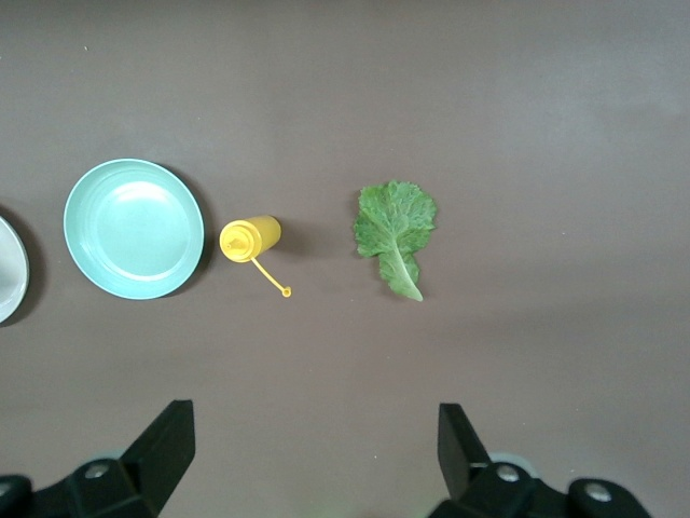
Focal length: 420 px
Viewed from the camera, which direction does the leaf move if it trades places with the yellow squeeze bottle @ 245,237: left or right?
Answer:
Left
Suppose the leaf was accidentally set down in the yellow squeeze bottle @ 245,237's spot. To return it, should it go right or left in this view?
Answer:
Right
